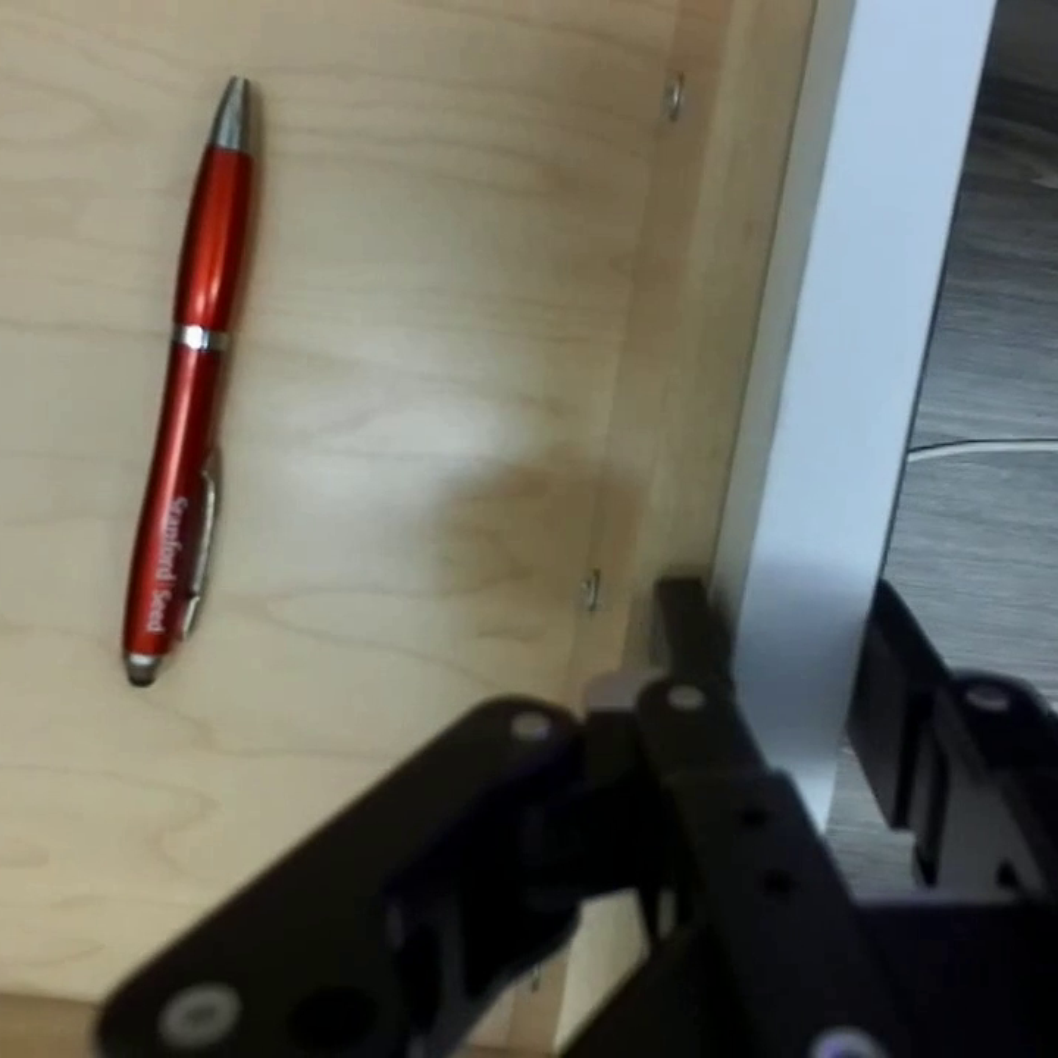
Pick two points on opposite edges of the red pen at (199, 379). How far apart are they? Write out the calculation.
Physical span: about 13.5 cm
Edges: (150, 681), (247, 84)
Apparent span = sqrt((247 - 150)^2 + (681 - 84)^2) = 605 px
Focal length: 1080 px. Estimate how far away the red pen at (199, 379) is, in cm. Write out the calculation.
Distance = focal length * physical span / apparent span = 1080 * 13.5 / 605 = 24.1 cm
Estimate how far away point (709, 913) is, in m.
0.086
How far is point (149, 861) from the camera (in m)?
0.262
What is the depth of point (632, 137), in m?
0.240
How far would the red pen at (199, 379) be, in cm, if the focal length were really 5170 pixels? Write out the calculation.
Distance = focal length * physical span / apparent span = 5170 * 13.5 / 605 = 115.4 cm
